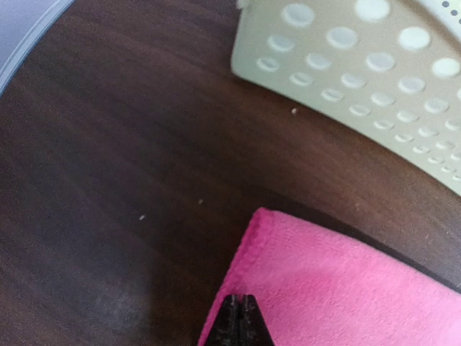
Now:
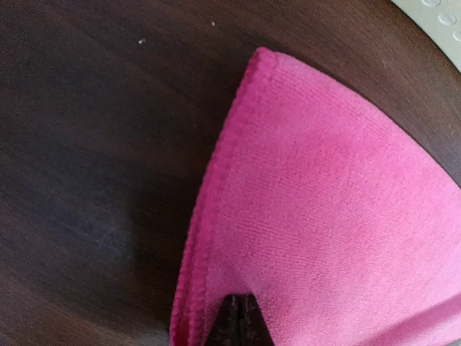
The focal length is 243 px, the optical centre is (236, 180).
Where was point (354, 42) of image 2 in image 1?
[327, 195]
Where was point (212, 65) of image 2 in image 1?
[200, 239]
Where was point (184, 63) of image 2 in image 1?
[177, 238]
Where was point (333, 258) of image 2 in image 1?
out of view
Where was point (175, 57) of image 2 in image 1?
[169, 232]
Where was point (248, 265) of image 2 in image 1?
out of view
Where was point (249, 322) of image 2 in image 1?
on the gripper
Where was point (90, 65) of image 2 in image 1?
[101, 231]
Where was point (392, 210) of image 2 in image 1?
[362, 328]
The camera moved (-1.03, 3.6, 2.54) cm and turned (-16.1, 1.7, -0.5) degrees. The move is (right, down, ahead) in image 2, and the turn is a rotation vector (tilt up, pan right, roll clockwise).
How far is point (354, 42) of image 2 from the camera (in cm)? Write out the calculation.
In image 1: (327, 195)
Lens distortion: too large to triangulate
Estimated depth ≈ 8.6 cm
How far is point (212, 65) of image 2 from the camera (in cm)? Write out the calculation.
In image 1: (200, 239)
Lens distortion: too large to triangulate
Estimated depth ≈ 7.8 cm
